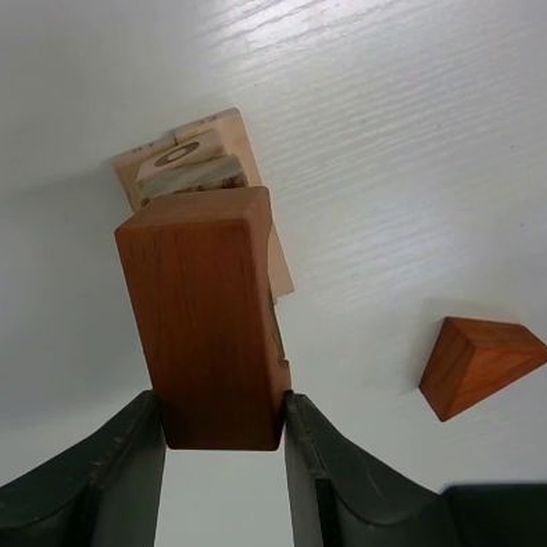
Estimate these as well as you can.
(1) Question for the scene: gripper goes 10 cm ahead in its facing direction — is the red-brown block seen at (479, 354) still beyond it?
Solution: nope
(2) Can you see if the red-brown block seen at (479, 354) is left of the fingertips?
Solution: nope
